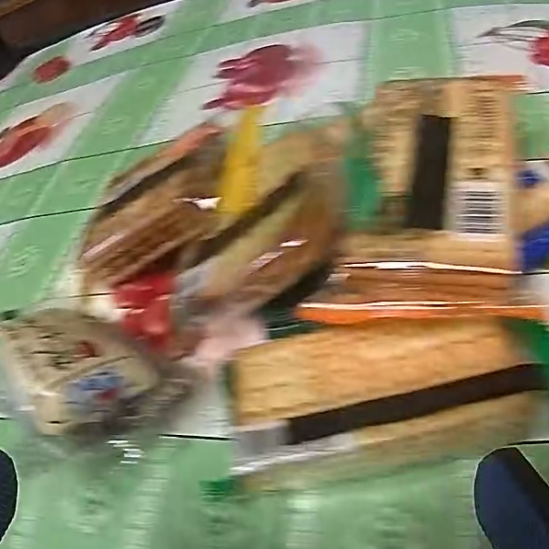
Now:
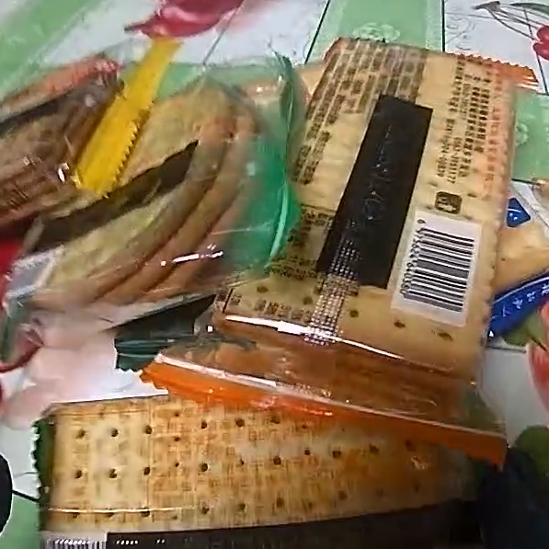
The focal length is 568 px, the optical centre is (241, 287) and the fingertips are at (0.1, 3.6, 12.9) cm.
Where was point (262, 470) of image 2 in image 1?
[385, 364]
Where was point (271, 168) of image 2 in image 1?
[355, 174]
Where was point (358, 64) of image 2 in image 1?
[399, 98]
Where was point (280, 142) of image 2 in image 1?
[357, 158]
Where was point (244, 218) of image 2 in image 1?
[344, 206]
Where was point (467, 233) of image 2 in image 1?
[493, 188]
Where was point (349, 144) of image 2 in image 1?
[406, 151]
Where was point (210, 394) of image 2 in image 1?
[342, 321]
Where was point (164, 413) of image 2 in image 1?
[310, 341]
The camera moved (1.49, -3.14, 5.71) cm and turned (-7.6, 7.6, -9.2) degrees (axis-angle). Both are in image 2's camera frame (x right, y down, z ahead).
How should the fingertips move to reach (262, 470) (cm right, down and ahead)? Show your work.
Same point in image 1: (385, 364)
Lens distortion: small
With the camera's turn undone = (385, 364) rotated by (7.6, -7.6, 9.2) degrees = (298, 303)
Shift in y = 303 - 470 = -167 px
Pixels from centre = 303 - 287 = 16 px
Depth = (focal length * move down - pixels from centre * move ahead) / shift = (568 * (-3.14) - 16 * 5.71) / (-167) = (-1783.52 - 91.36) / (-167) = -1874.88 / (-167) = 11.2 cm
Right of the camera = (x - centre x) * depth / focal length = (262 - 241) * 11.2 / 568 = 0.4 cm
Down from the camera = (y - centre y) * depth / focal length = (470 - 287) * 11.2 / 568 = 3.6 cm
Offset = (right, down, depth) - fingertips = (0.4, 3.6, 11.2) - (0.1, 3.6, 12.9) = (0.3, 0.0, -1.7) cm
Is that point where the fingertips would close? yes
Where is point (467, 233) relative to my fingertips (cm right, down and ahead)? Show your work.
Same point in image 1: (493, 188)
Lens distortion: large, but it mostly cancels out here
With the camera's turn undone = (493, 188) rotated by (7.6, -7.6, 9.2) degrees = (431, 151)
Shift in y = 151 - 233 = -82 px
Pixels from centre = 151 - 287 = -136 px
Depth = (focal length * move down - pixels from centre * move ahead) / shift = (568 * (-3.14) - (-136) * 5.71) / (-82) = (-1783.52 - (-776.56)) / (-82) = -1006.96 / (-82) = 12.3 cm
Right of the camera ≈ 5.2 cm
Down from the camera ≈ -1.3 cm
Offset = (right, down, depth) - fingertips = (5.2, -1.3, 12.3) - (0.1, 3.6, 12.9) = (5.1, -4.9, -0.6) cm
Is that point where the fingertips would close? no
